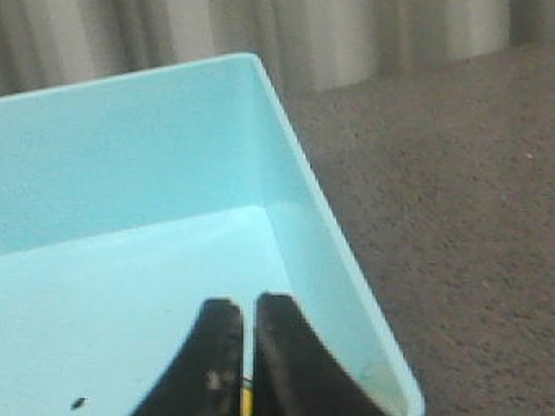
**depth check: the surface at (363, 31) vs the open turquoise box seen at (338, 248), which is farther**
the surface at (363, 31)

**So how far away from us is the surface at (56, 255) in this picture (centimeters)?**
49.3 centimeters

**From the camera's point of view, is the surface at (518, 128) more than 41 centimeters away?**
yes

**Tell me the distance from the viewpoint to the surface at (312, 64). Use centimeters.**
69.6 centimeters

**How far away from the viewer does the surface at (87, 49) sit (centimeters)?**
62.5 centimeters

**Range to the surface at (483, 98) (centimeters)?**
63.4 centimeters

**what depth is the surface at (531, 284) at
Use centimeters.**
42.5 centimeters

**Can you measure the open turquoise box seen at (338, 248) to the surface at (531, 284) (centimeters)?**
18.1 centimeters

